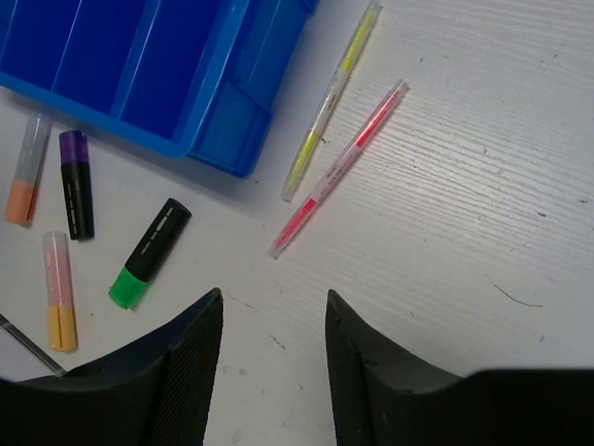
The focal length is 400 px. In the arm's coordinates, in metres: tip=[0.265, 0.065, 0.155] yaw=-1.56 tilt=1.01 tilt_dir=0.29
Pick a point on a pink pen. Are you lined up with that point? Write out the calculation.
Pink pen: pixel (383, 112)
Spot straight below the gripper: (364, 290)
Gap right in the picture ≈ 0.015 m
Gap up in the picture ≈ 0.122 m
Picture right, in the arm's axes = (cos(yaw), sin(yaw)) = (cos(-1.56), sin(-1.56)) = (0.011, -1.000)
Picture up, in the arm's axes = (-sin(yaw), cos(yaw)) = (1.000, 0.011)
Move = gap right * picture right + gap up * picture up = 0.015 * (0.011, -1.000) + 0.122 * (1.000, 0.011) = (0.122, -0.014) m
Target = tip + move = (0.265, 0.065) + (0.122, -0.014) = (0.387, 0.051) m
Length of the move = sqrt(0.122^2 + (-0.014)^2) = 0.123 m
Lined up (within 0.02 m)? 0.123 >= 0.02, so no
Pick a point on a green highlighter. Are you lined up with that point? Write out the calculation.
Green highlighter: pixel (153, 247)
Spot straight below the gripper: (364, 290)
Gap right in the picture ≈ -0.177 m
Gap up in the picture ≈ 0.033 m
Picture right, in the arm's axes = (cos(yaw), sin(yaw)) = (cos(-1.56), sin(-1.56)) = (0.011, -1.000)
Picture up, in the arm's axes = (-sin(yaw), cos(yaw)) = (1.000, 0.011)
Move = gap right * picture right + gap up * picture up = -0.177 * (0.011, -1.000) + 0.033 * (1.000, 0.011) = (0.031, 0.177) m
Target = tip + move = (0.265, 0.065) + (0.031, 0.177) = (0.296, 0.242) m
Length of the move = sqrt(0.031^2 + 0.177^2) = 0.180 m
Lined up (within 0.02 m)? 0.180 >= 0.02, so no
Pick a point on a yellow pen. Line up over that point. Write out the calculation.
Yellow pen: pixel (362, 33)
Spot straight below the gripper: (364, 290)
Gap right in the picture ≈ 0.002 m
Gap up in the picture ≈ 0.181 m
Picture right, in the arm's axes = (cos(yaw), sin(yaw)) = (cos(-1.56), sin(-1.56)) = (0.011, -1.000)
Picture up, in the arm's axes = (-sin(yaw), cos(yaw)) = (1.000, 0.011)
Move = gap right * picture right + gap up * picture up = 0.002 * (0.011, -1.000) + 0.181 * (1.000, 0.011) = (0.181, 0.000) m
Target = tip + move = (0.265, 0.065) + (0.181, 0.000) = (0.446, 0.065) m
Length of the move = sqrt(0.181^2 + 0.000^2) = 0.181 m
Lined up already (within 0.02 m)? 0.181 >= 0.02, so no
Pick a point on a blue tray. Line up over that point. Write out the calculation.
Blue tray: pixel (177, 76)
Spot straight below the gripper: (364, 290)
Gap right in the picture ≈ -0.145 m
Gap up in the picture ≈ 0.170 m
Picture right, in the arm's axes = (cos(yaw), sin(yaw)) = (cos(-1.56), sin(-1.56)) = (0.011, -1.000)
Picture up, in the arm's axes = (-sin(yaw), cos(yaw)) = (1.000, 0.011)
Move = gap right * picture right + gap up * picture up = -0.145 * (0.011, -1.000) + 0.170 * (1.000, 0.011) = (0.168, 0.147) m
Target = tip + move = (0.265, 0.065) + (0.168, 0.147) = (0.433, 0.212) m
Length of the move = sqrt(0.168^2 + 0.147^2) = 0.223 m
Lined up already (within 0.02 m)? 0.223 >= 0.02, so no
